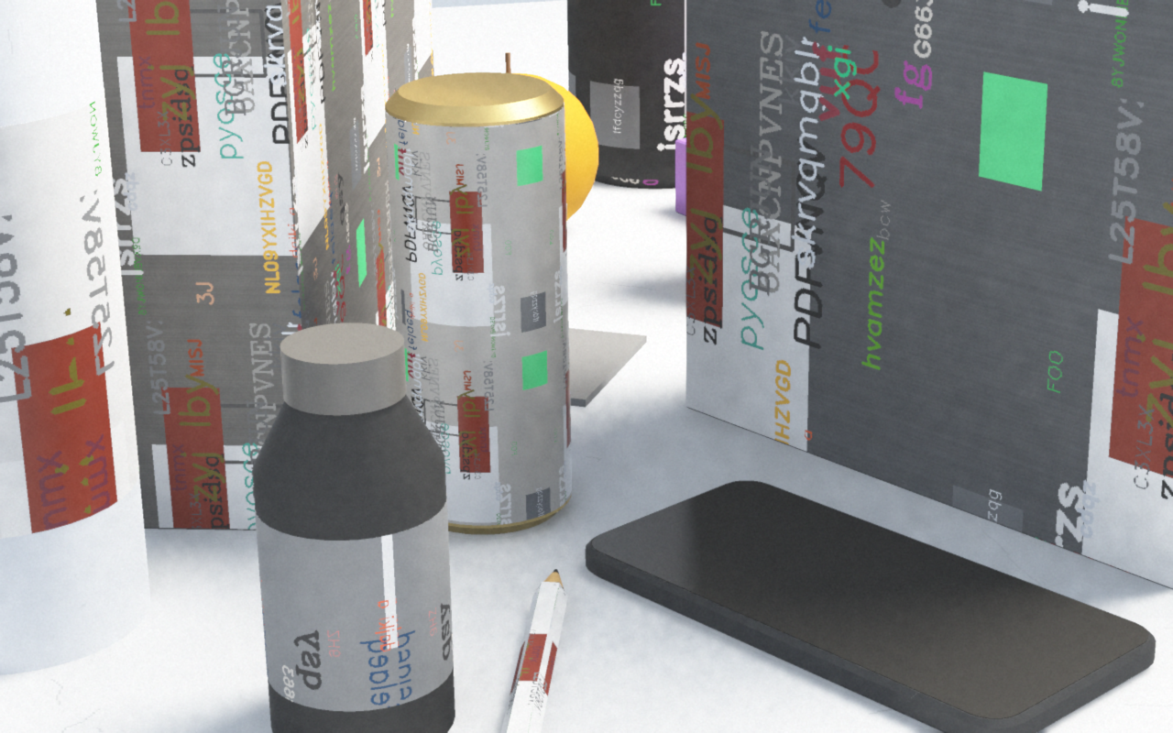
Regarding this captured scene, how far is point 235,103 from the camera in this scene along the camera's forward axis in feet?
2.09

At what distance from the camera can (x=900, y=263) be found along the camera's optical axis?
682 mm

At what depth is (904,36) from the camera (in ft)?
2.16

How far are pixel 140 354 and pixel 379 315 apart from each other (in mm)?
145

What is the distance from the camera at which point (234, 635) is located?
2.023 feet

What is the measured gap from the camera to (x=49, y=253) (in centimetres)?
56.7

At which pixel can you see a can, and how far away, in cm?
(485, 289), 64.6 cm

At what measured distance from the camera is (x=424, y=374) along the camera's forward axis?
0.66 meters

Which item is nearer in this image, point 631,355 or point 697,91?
point 697,91

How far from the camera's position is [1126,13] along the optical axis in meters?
0.60

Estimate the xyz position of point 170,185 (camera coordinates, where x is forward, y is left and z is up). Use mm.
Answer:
(646, 121, 53)

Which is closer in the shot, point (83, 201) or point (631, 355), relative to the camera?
point (83, 201)

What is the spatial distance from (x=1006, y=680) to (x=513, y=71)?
0.78 metres

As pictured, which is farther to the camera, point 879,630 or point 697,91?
point 697,91

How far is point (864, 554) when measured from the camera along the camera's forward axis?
64.0 cm

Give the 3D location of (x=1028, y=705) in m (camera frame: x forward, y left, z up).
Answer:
(0.555, -0.111, -0.085)

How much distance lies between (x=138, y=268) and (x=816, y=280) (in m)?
0.21

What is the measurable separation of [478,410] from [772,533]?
0.09 m
